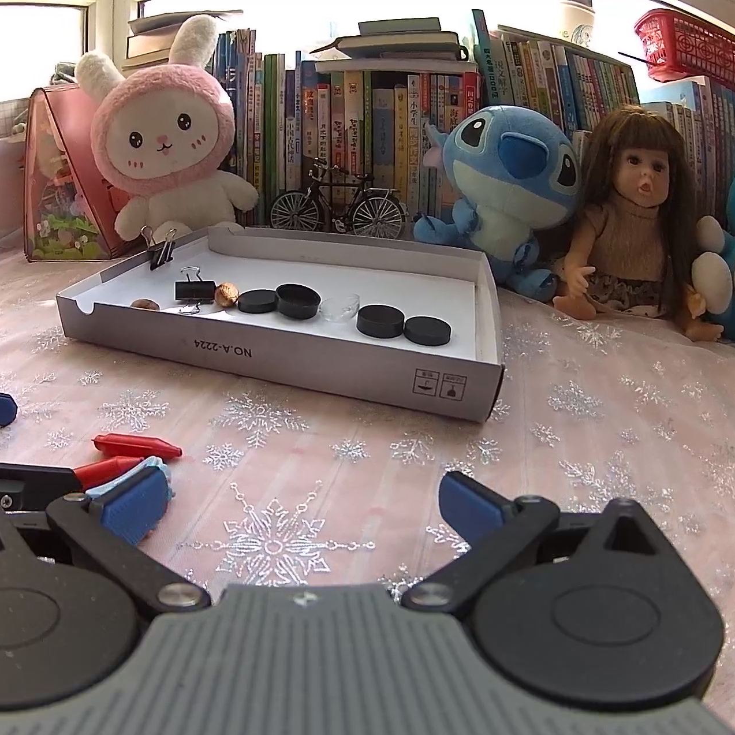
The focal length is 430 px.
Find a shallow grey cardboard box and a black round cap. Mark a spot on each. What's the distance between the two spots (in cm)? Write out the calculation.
Shallow grey cardboard box: at (377, 373), depth ≈ 22.0 cm
Black round cap: at (381, 321), depth ≈ 29.3 cm
Gap in the image plane ≈ 3.8 cm
Depth gap = 29.3 − 22.0 = 7.3 cm
Total distance = √(gap in the image plane² + depth gap²) = √(3.8² + 7.3²) = 8.2 cm
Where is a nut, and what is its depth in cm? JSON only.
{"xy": [227, 293], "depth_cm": 32.7}
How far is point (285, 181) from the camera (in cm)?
55.1
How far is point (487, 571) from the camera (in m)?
0.06
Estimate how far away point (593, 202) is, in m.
0.34
